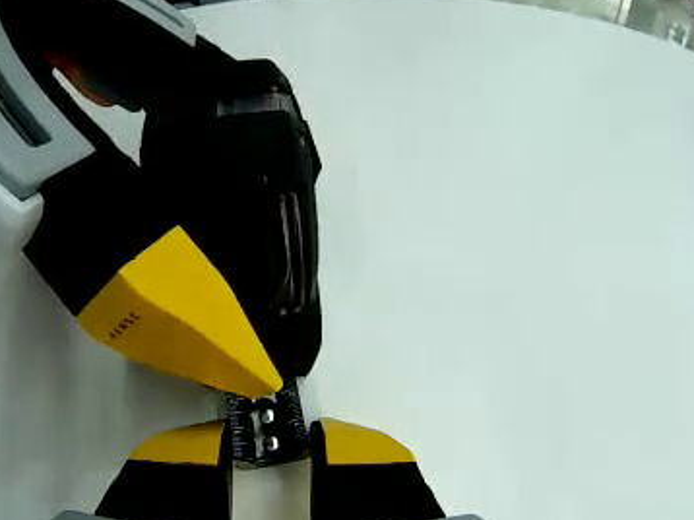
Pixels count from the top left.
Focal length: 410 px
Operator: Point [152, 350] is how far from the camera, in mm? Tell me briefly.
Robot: The z-distance from the camera to point [152, 350] is 88 mm.
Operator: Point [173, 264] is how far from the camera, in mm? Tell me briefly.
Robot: The z-distance from the camera to point [173, 264] is 86 mm.
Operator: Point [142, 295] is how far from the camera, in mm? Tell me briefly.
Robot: The z-distance from the camera to point [142, 295] is 78 mm.
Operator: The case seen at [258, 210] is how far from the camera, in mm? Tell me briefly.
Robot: The z-distance from the camera to the case seen at [258, 210] is 105 mm.
